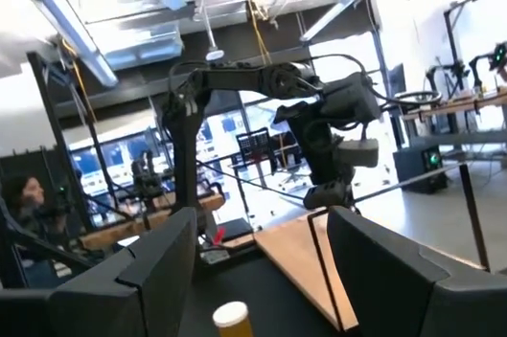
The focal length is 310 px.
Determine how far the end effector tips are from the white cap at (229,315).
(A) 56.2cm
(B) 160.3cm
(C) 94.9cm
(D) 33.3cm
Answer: D
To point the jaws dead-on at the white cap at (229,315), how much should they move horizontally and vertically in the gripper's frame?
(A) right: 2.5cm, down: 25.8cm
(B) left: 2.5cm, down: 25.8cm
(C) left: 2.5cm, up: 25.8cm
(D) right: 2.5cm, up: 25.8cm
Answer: B
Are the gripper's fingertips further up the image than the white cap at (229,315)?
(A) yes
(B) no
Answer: A
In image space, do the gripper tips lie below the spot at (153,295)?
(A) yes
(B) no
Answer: B
